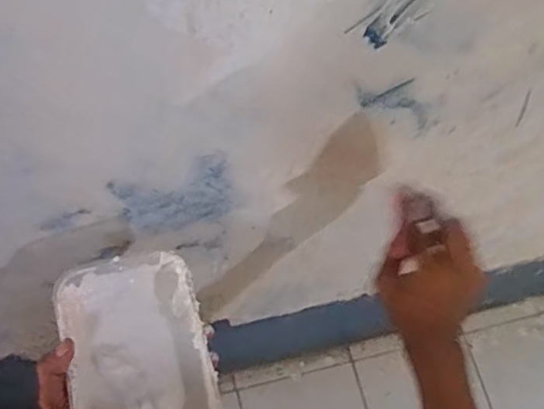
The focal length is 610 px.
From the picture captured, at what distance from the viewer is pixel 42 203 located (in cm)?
51.8

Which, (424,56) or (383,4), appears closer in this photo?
(383,4)

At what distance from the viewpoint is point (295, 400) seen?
1564 millimetres

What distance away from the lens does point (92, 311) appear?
0.528m

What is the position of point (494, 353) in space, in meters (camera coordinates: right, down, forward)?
(0.589, 0.396, 1.603)

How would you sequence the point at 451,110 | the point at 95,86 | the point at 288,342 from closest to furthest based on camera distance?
the point at 95,86 < the point at 451,110 < the point at 288,342

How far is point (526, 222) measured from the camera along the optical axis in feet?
3.137

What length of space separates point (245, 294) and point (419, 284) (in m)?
0.463

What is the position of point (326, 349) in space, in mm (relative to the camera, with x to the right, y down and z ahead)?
(143, 384, 1600)

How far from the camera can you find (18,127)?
1.407 ft

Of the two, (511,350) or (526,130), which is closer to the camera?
(526,130)

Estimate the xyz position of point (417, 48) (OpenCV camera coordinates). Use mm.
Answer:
(108, -116, 460)

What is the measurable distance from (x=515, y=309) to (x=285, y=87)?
139.6 centimetres

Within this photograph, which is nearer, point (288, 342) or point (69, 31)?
point (69, 31)

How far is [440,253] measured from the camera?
0.508m

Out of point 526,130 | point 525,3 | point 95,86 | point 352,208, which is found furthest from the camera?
point 352,208

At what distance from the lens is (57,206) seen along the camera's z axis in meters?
0.533

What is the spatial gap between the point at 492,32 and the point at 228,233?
0.349 meters

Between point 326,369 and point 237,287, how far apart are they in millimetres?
782

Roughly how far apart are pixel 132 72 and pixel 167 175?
15.7cm

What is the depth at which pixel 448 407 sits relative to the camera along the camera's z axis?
0.503 m

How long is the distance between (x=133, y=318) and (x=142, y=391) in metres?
0.065

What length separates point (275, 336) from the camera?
1546 mm
